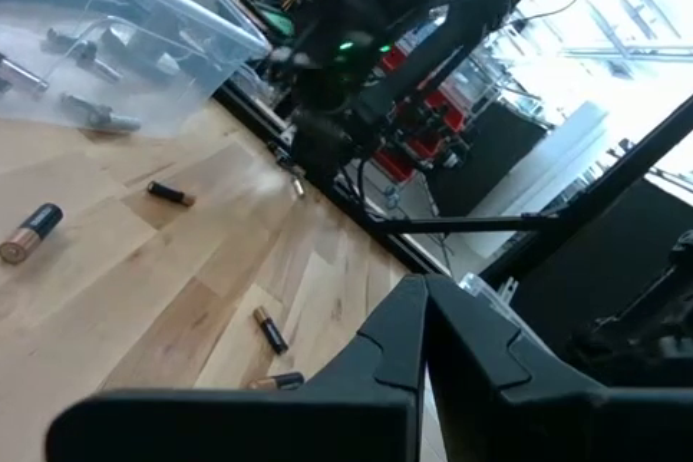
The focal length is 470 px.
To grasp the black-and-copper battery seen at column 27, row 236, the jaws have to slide left.
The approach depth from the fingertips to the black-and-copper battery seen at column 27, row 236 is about 15 cm.
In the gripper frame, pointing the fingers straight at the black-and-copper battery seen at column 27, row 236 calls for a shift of 22 cm left and 5 cm down.
